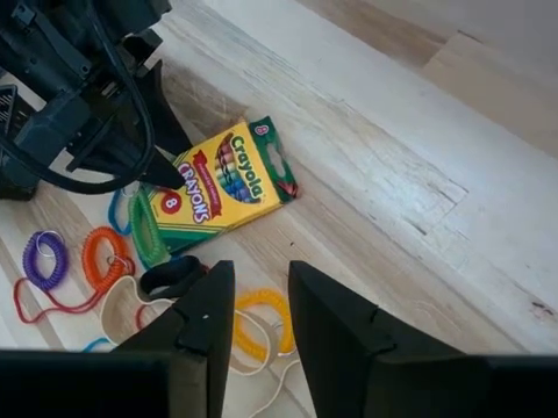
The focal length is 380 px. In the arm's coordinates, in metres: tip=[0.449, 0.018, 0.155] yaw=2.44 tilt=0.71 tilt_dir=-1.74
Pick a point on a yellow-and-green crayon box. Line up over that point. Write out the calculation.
Yellow-and-green crayon box: at (240, 186)
Where the gripper would land: (338, 289)
Gap right in the image ≈ -0.064 m
Gap up in the image ≈ 0.076 m
Image right, in the arm's axes = (cos(yaw), sin(yaw)) = (cos(2.44), sin(2.44)) = (-0.764, 0.645)
Image up, in the arm's axes = (-sin(yaw), cos(yaw)) = (-0.645, -0.764)
Move = gap right × image right + gap up × image up = -0.064 × (-0.764, 0.645) + 0.076 × (-0.645, -0.764) = (0.000, -0.099) m
Goal = tip + move = (0.449, 0.018) + (0.000, -0.099) = (0.449, -0.081) m
Length of the move = √(0.000² + (-0.099)²) = 0.099 m
Lined up to begin with (within 0.02 m)? 0.099 ≥ 0.02, so no
